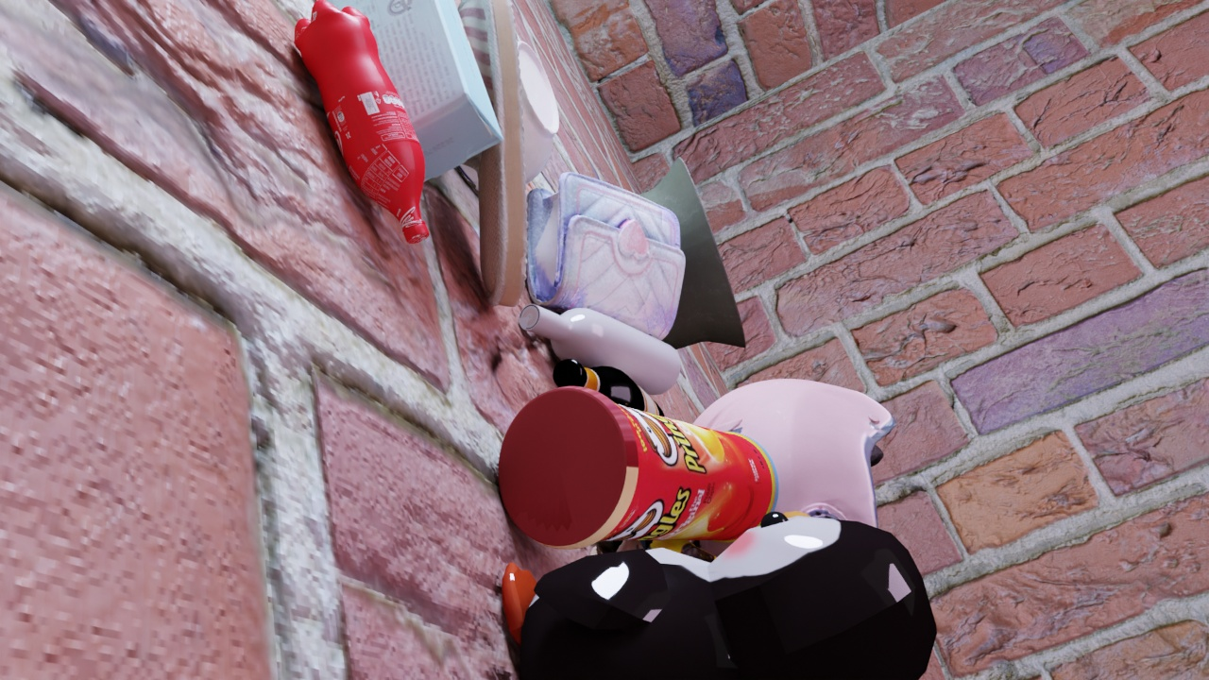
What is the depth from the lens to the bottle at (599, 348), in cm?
75.2
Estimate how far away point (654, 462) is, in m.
0.50
